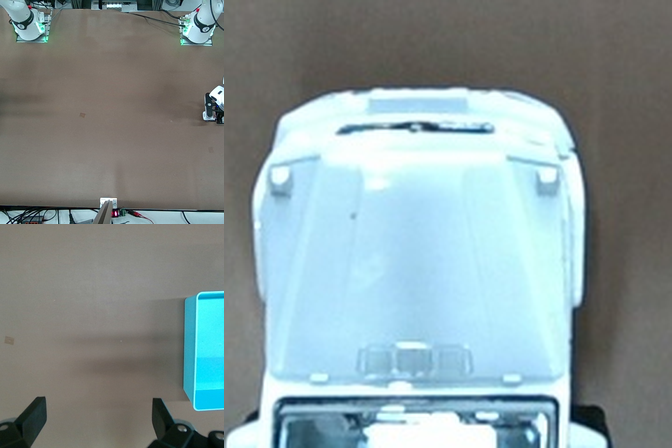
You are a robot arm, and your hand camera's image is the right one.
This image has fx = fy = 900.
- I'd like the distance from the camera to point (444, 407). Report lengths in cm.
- about 13.5 centimeters
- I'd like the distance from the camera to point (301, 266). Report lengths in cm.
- about 13.4 centimeters
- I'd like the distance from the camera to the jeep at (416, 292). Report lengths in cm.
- about 13.3 centimeters
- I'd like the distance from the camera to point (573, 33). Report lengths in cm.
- about 15.1 centimeters
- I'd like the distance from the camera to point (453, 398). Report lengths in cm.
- about 13.5 centimeters
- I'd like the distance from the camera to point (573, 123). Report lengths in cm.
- about 15.7 centimeters
